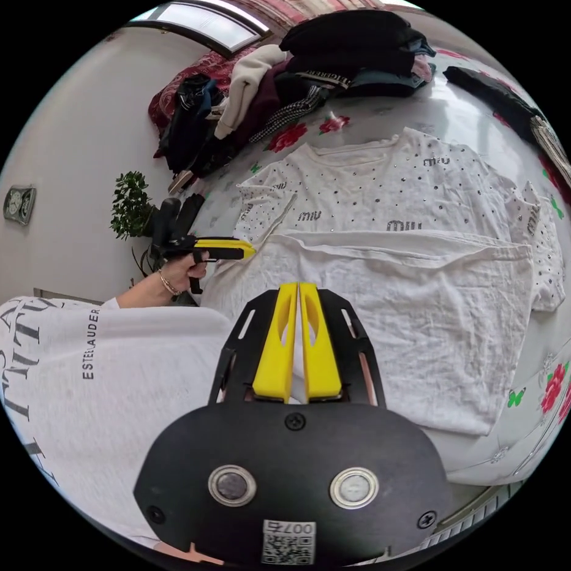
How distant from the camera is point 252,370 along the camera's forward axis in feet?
0.215

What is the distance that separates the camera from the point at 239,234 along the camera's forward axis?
15.94 inches

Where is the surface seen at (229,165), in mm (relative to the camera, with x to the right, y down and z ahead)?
(-236, -500, 599)

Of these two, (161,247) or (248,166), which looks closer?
(161,247)

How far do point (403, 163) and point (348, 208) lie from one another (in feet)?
0.424

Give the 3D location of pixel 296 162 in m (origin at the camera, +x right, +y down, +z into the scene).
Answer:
(0.023, -0.283, 0.339)

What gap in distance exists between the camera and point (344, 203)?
0.255 metres

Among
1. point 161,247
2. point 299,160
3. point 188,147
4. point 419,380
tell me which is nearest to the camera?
point 419,380

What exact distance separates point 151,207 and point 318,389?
1.282 metres

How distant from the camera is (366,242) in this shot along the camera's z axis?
0.721 ft

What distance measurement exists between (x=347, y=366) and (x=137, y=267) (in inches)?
63.34

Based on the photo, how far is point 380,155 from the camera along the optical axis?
22.6 centimetres

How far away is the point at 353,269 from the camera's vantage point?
22.8cm

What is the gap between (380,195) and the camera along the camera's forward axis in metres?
0.218

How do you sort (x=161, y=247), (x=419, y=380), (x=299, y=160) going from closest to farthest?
1. (x=419, y=380)
2. (x=161, y=247)
3. (x=299, y=160)

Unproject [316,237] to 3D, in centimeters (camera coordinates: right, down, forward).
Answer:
(5.0, -7.8, 26.9)

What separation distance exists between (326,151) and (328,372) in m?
0.411

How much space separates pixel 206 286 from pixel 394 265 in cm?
45.0

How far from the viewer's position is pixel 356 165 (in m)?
0.252

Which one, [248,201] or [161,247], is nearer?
[161,247]

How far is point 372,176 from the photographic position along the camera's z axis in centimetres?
23.1

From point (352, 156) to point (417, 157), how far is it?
123 mm
